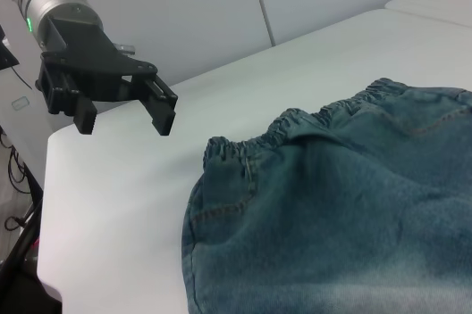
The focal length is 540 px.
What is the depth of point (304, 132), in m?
0.56
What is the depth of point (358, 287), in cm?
37.2
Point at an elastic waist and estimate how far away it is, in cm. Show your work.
Location: (281, 130)
Endpoints: (204, 158), (400, 83)
Apparent size = √((400 − 204)² + (158 − 83)²) = 210 px
Physical size ≈ 24.1 cm
Distance = focal length × physical size ÷ apparent size = 540 × 24.1 ÷ 210 = 62.0 cm
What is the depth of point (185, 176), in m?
0.59
